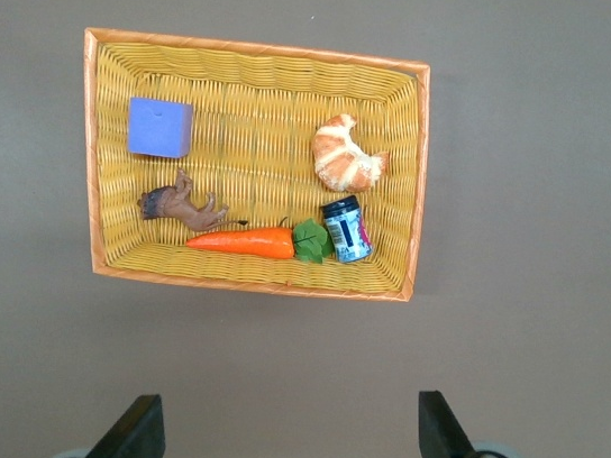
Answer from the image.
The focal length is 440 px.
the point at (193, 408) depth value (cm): 61.7
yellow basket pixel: (253, 48)
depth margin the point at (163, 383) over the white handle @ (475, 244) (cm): Not found
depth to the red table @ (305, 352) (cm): No red table in this image
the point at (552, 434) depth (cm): 61.7
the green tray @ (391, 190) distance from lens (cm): Can't see any green tray
